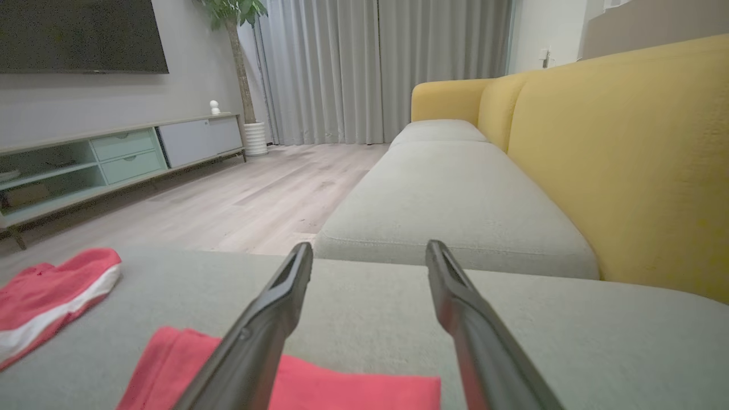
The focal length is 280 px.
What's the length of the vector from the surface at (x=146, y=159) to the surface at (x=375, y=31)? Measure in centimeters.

270.0 centimeters

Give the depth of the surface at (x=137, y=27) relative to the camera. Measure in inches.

79.8 inches

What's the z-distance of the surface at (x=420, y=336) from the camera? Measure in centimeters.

27.0 centimeters

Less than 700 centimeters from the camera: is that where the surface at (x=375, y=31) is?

yes

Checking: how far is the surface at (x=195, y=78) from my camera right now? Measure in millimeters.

2670 millimeters

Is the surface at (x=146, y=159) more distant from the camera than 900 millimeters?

yes

